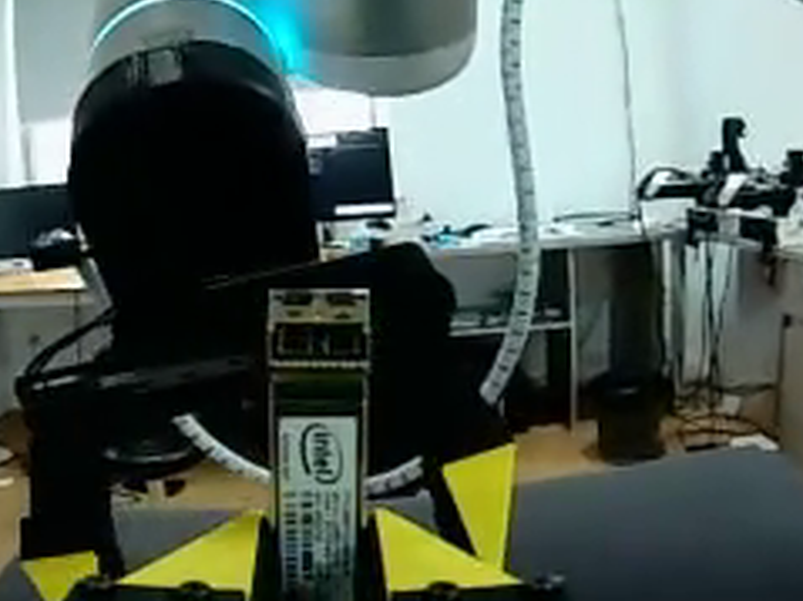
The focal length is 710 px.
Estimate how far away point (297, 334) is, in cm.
11.9
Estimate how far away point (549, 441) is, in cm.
244.8
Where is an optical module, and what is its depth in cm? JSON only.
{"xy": [317, 387], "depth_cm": 11.7}
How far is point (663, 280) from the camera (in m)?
2.42
